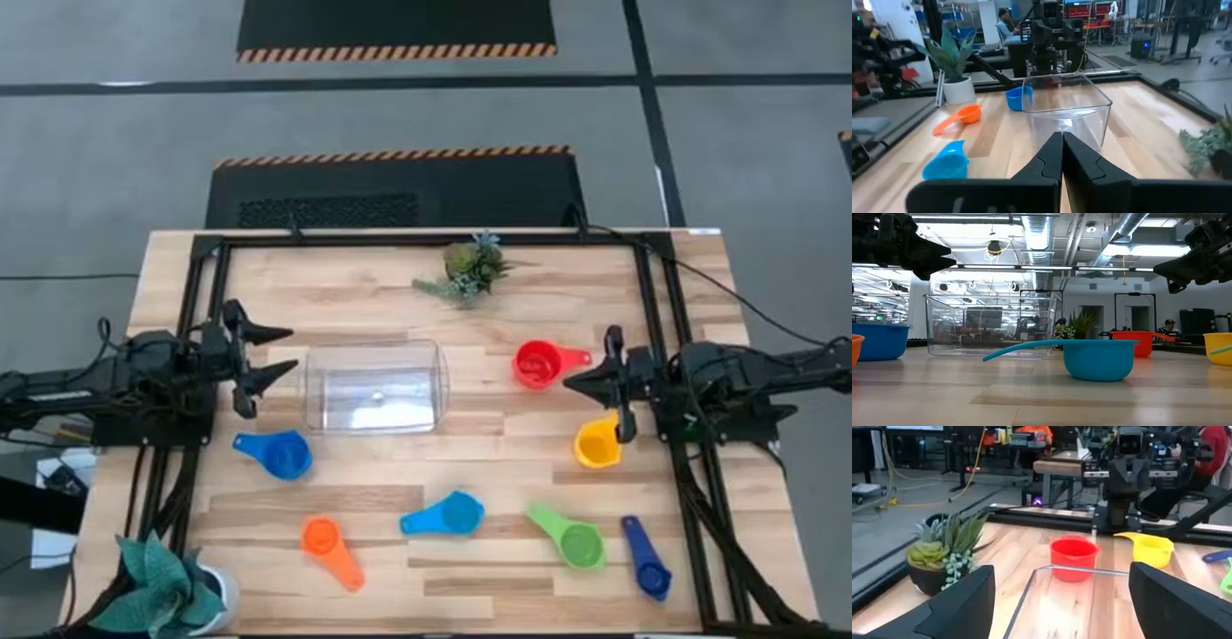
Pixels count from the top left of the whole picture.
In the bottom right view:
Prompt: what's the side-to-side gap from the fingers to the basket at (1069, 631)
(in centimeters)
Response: Close to 3.6 cm right.

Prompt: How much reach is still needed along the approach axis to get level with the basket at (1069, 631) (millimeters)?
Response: About 226 mm along the axis.

